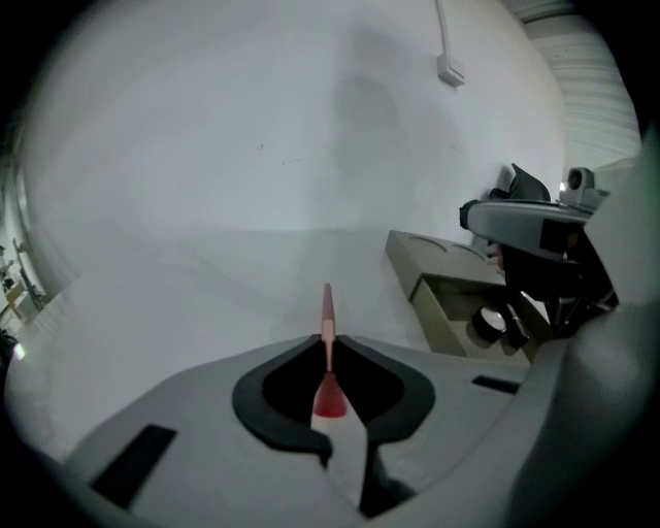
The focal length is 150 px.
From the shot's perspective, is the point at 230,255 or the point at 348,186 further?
the point at 348,186

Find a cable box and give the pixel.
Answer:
(450, 71)

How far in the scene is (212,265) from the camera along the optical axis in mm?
251

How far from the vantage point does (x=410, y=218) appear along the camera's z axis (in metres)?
0.45

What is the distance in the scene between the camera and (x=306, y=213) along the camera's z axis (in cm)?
39.4

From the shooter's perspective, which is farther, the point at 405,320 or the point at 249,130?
the point at 249,130

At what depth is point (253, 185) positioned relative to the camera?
1.121 ft

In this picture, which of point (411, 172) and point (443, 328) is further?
point (411, 172)

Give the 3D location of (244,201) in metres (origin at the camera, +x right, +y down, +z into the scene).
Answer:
(-0.220, -0.153, 0.355)

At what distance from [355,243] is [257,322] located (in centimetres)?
27.7

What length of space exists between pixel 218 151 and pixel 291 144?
0.19 meters

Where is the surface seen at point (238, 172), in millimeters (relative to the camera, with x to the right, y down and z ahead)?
(-228, -220, 322)

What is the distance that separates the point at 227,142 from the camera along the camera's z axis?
0.28m

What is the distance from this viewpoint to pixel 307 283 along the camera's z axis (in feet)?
0.76

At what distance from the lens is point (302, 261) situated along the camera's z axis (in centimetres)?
28.4

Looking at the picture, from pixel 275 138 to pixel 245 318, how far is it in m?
0.39

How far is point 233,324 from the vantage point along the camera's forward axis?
0.16 metres

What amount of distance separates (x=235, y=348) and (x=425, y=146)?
60.7 cm

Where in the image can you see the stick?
(326, 322)
